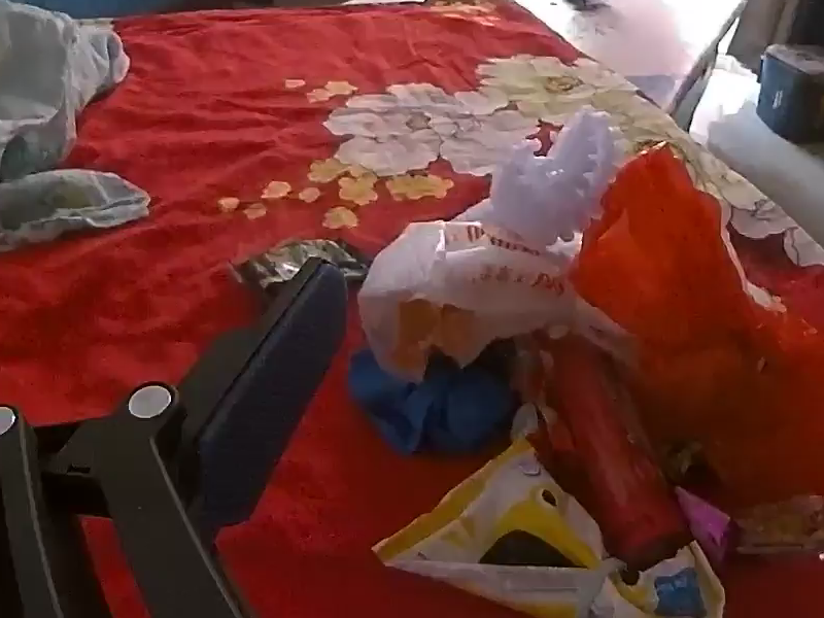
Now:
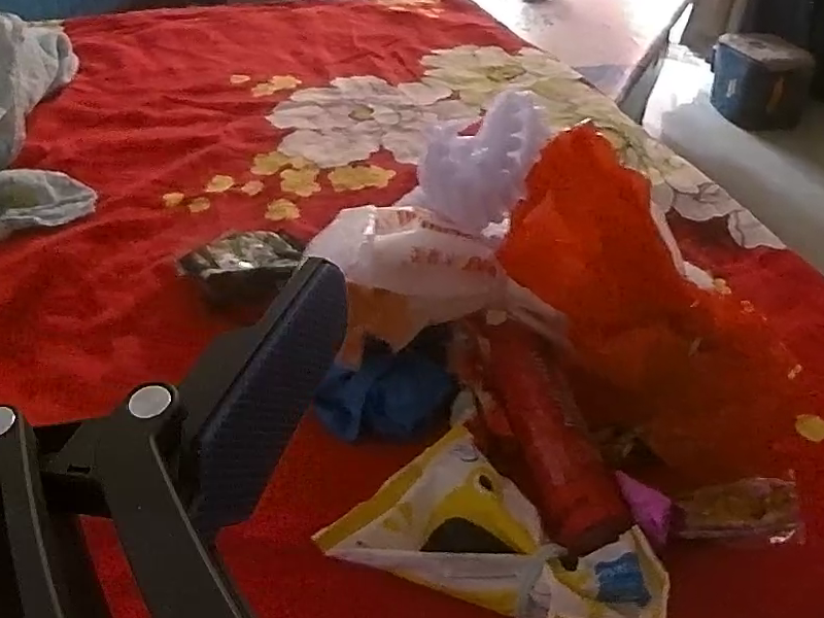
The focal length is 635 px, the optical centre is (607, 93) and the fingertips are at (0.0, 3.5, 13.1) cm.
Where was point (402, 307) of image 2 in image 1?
[469, 323]
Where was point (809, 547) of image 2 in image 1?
out of view
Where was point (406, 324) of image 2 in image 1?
[472, 340]
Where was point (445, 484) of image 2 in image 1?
[507, 498]
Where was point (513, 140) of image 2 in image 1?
[589, 162]
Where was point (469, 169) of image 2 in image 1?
[545, 189]
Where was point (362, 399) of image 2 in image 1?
[423, 412]
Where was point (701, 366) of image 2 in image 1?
[763, 386]
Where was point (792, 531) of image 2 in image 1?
out of view
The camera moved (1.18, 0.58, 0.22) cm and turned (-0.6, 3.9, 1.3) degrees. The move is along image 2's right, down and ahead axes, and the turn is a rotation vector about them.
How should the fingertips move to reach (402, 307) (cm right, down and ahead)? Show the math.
In image 1: (469, 323)
Lens distortion: too large to triangulate
Depth: about 22.3 cm
Right of the camera: about -7.8 cm
Down from the camera: about 8.2 cm
Offset = (right, down, depth) - fingertips = (-7.8, 8.2, 22.3) - (0.0, 3.5, 13.1) = (-7.8, 4.7, 9.2) cm
Between the fingers? no
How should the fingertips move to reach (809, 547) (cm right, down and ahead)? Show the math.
In image 1: out of view, so can't triangulate
Depth: about 19.5 cm
Right of the camera: about 8.0 cm
Down from the camera: about 18.1 cm
Offset = (right, down, depth) - fingertips = (8.0, 18.1, 19.5) - (0.0, 3.5, 13.1) = (8.0, 14.6, 6.4) cm
Between the fingers? no
